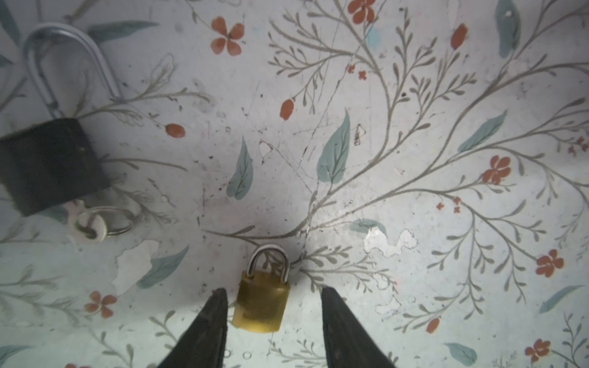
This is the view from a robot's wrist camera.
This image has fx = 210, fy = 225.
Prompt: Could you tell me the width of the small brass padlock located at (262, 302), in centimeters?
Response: 2.4cm

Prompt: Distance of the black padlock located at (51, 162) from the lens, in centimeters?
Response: 7.8cm

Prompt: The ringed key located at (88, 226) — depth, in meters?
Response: 0.088m

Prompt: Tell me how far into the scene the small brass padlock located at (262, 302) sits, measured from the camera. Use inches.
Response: 3.9in

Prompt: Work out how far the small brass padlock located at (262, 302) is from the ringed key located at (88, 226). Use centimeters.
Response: 8.2cm

